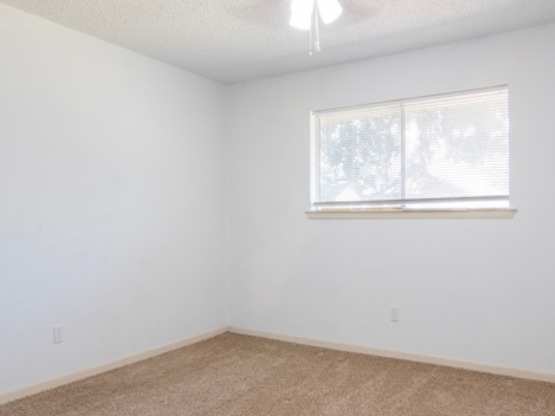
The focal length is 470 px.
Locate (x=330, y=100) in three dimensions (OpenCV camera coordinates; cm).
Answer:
(46, -93, 408)

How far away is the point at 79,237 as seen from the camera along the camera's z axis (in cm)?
335

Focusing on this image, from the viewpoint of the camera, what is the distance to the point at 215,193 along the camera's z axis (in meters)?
4.57

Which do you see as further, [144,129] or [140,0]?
[144,129]

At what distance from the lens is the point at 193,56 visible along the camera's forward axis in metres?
3.87

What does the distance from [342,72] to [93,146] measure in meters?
2.10

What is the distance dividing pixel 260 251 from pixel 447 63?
228 cm

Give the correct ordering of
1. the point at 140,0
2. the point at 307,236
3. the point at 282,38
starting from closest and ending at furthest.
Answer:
the point at 140,0
the point at 282,38
the point at 307,236

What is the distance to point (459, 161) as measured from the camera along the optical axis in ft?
11.4

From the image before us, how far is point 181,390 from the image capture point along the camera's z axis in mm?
3062

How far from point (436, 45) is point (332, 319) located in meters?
2.36

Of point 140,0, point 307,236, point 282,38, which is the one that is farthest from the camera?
point 307,236

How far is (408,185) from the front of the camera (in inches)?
145

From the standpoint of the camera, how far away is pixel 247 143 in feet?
15.0

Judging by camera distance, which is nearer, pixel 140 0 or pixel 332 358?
pixel 140 0

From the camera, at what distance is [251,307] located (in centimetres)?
449

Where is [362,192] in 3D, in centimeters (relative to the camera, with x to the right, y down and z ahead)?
(72, -13, 393)

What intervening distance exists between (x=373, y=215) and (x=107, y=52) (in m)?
2.41

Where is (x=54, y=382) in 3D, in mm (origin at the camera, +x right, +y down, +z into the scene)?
(-1485, 1165, 3129)

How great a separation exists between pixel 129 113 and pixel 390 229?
227 centimetres

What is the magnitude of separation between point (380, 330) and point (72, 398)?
229cm

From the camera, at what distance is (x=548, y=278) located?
3101mm

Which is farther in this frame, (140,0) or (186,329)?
(186,329)
